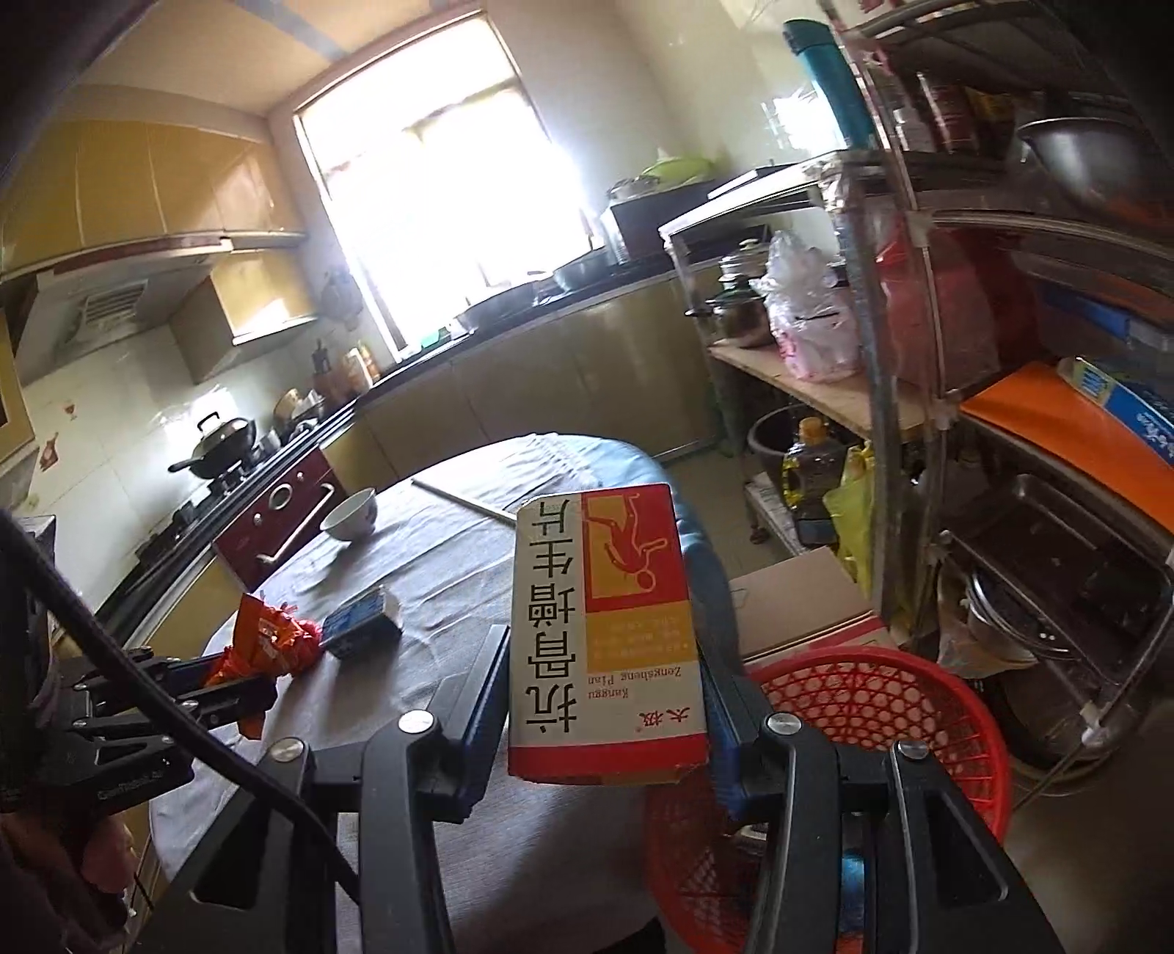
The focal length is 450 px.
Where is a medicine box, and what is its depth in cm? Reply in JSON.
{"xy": [610, 632], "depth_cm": 10.2}
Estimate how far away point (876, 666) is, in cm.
27.1
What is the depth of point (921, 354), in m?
0.34
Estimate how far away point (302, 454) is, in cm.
118.8
